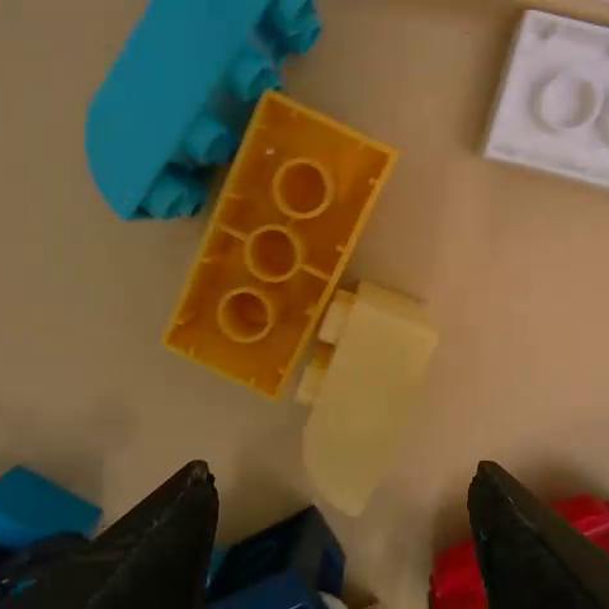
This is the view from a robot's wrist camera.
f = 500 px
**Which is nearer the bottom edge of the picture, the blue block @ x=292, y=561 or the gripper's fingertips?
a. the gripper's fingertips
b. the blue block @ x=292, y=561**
b

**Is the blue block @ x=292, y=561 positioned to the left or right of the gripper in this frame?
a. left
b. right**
a

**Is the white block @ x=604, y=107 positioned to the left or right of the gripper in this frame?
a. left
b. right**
b

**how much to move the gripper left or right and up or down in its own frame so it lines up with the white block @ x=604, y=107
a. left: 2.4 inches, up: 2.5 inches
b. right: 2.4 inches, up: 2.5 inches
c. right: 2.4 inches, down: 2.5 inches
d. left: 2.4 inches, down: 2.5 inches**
b

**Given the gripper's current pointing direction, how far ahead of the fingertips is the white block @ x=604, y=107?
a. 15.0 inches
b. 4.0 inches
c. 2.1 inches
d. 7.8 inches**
c

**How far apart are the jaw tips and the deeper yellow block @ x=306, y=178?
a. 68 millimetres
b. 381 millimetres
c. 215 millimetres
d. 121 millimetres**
a

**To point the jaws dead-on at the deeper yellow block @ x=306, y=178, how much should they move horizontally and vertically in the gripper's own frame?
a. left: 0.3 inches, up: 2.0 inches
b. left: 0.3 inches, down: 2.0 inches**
a

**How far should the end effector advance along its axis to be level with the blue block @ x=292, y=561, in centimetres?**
1.7 centimetres

